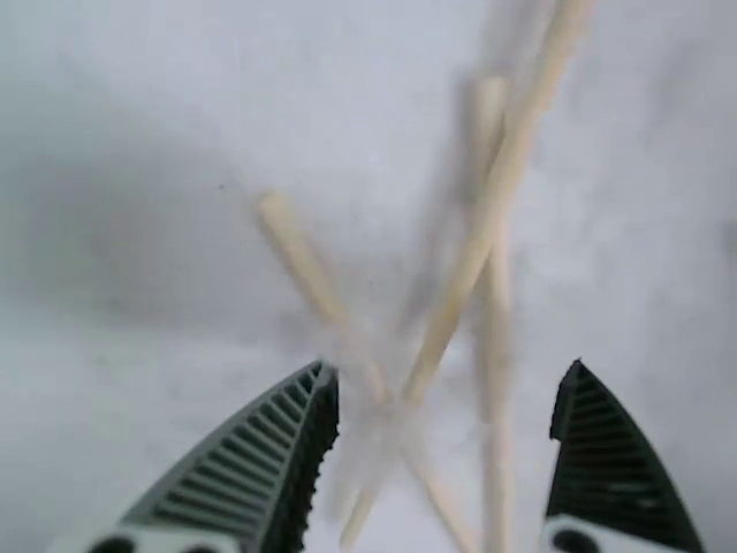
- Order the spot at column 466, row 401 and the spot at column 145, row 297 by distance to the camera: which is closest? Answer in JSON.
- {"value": "spot at column 145, row 297"}
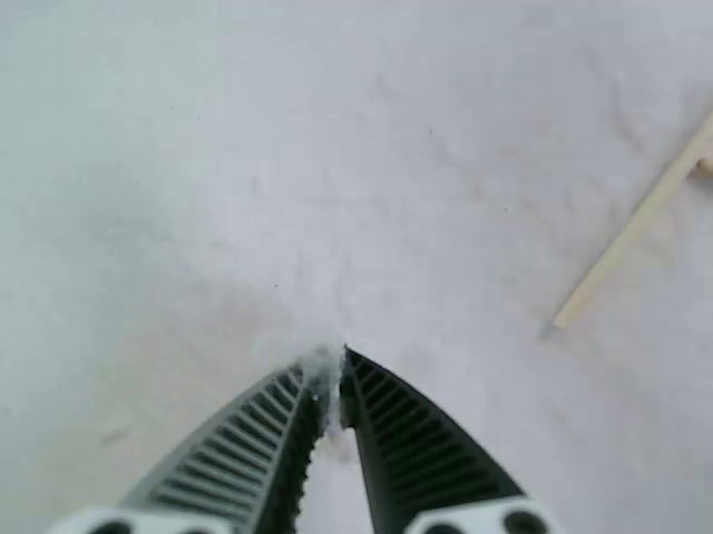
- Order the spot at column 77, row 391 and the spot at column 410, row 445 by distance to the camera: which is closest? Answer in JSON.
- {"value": "spot at column 410, row 445"}
